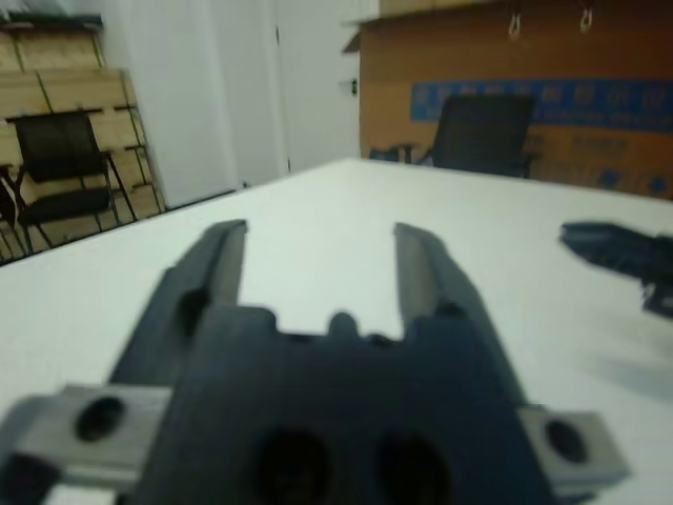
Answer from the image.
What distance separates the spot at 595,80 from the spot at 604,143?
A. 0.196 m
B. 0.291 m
B
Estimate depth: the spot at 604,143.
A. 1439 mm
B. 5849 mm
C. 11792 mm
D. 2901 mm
A
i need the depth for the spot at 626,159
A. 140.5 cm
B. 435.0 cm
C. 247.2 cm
A
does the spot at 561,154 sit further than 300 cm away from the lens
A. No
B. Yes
A
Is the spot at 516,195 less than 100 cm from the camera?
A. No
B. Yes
B
